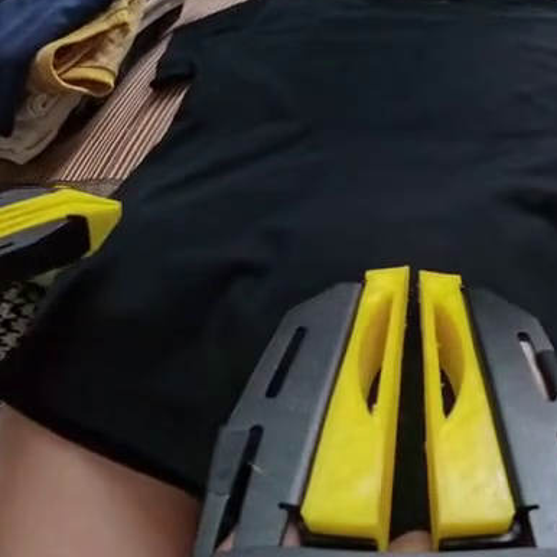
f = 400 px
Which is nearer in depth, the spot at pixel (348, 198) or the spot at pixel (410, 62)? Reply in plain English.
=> Between the spot at pixel (348, 198) and the spot at pixel (410, 62), the lens is nearest to the spot at pixel (348, 198).
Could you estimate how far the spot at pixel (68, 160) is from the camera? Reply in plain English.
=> Relative to the camera, the spot at pixel (68, 160) sits at a depth of 0.637 m.
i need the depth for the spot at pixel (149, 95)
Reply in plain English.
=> The spot at pixel (149, 95) has a depth from the camera of 0.647 m.
